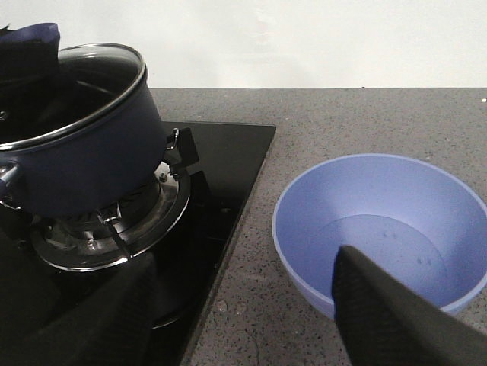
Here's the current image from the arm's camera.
Measured against the claw, the bowl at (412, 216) lies right.
Along the gripper's pointing direction, the bowl lies ahead of the fingertips by 18.4 cm.
